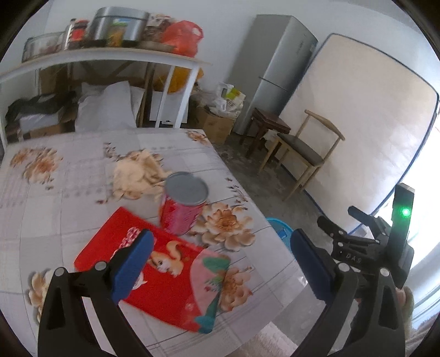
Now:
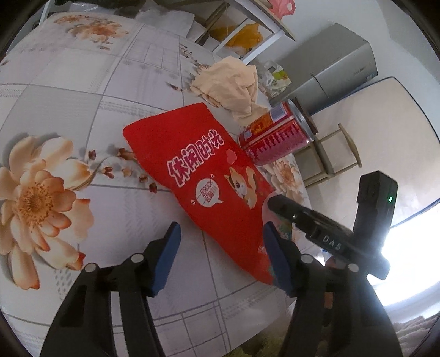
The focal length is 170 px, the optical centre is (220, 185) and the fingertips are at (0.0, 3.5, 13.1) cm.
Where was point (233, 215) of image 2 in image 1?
[159, 287]
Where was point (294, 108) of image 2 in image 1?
[172, 188]
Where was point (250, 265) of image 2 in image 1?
[179, 321]
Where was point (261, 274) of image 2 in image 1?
[189, 325]
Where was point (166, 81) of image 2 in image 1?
[95, 199]
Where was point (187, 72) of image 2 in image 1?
[110, 177]
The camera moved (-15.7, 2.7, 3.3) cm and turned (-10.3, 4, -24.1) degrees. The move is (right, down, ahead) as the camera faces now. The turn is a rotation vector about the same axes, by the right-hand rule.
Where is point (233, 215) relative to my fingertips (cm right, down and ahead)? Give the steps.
Same point in image 1: (159, 287)
Lens distortion: too large to triangulate
Estimated depth ≈ 16.8 cm
Right of the camera = (x - centre x) * depth / focal length = (233 - 220) * 16.8 / 170 = 1.3 cm
Down from the camera = (y - centre y) * depth / focal length = (215 - 185) * 16.8 / 170 = 3.0 cm
Offset = (right, down, depth) - fingertips = (1.3, 3.0, 16.8) - (0.0, 3.5, 13.1) = (1.3, -0.5, 3.7) cm
Between the fingers? no
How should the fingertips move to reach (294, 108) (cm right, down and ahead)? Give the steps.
Same point in image 1: (172, 188)
Lens distortion: too large to triangulate
Estimated depth ≈ 19.0 cm
Right of the camera ≈ 9.8 cm
Down from the camera ≈ -10.0 cm
Offset = (right, down, depth) - fingertips = (9.8, -10.0, 19.0) - (0.0, 3.5, 13.1) = (9.8, -13.5, 5.9) cm
Between the fingers? no
